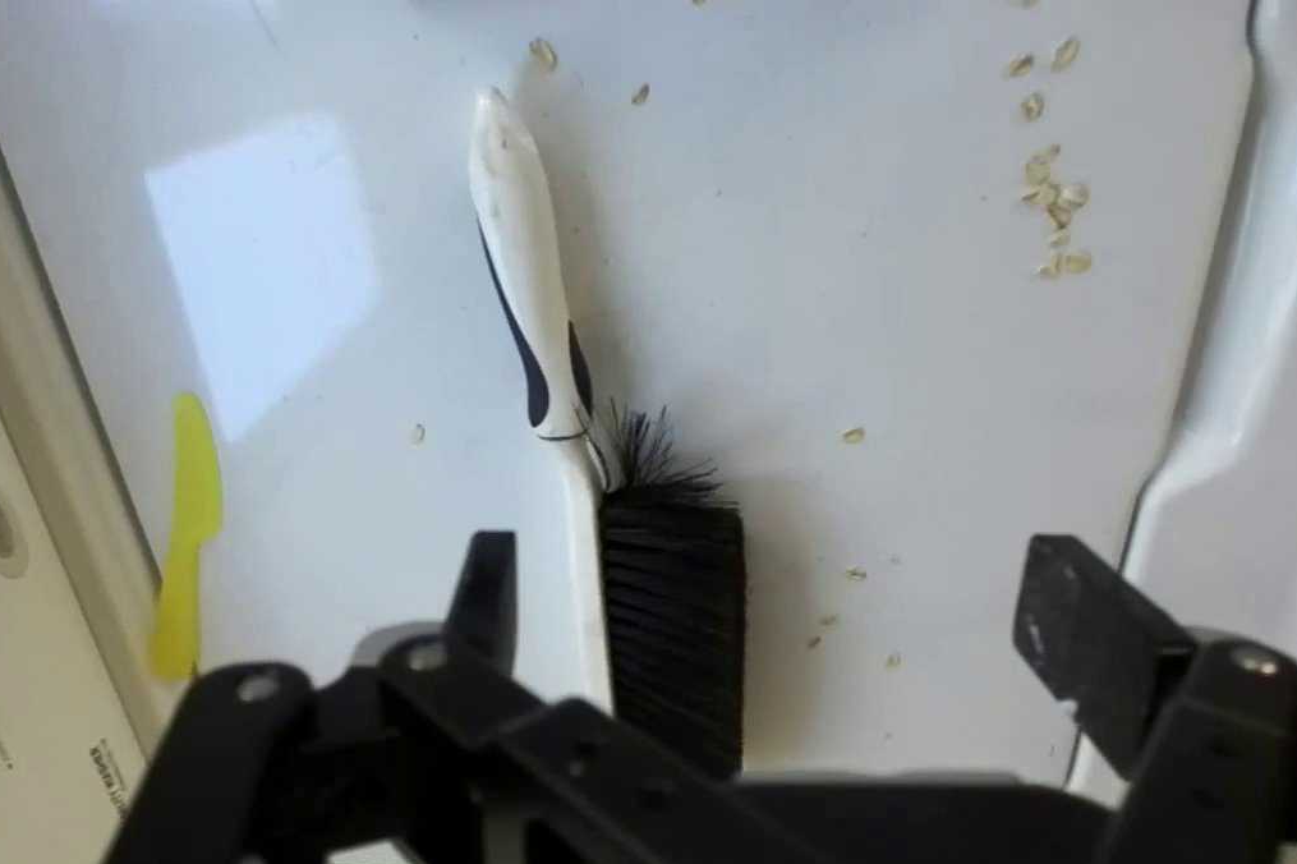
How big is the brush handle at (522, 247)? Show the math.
True size ≈ 13.0 cm
Opposite edges: (487, 88), (565, 439)
Size in pixels = √((565 - 487)² + (439 - 88)²) = 360 px
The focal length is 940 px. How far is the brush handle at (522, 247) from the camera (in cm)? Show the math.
Depth = focal length · true size / size in pixels = 940 · 13.0 / 360 = 33.9 cm
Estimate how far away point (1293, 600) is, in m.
0.367
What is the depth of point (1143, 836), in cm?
7.8
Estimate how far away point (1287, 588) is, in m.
0.365
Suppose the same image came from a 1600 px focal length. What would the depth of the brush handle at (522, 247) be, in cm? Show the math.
Depth = focal length · true size / size in pixels = 1600 · 13.0 / 360 = 57.8 cm
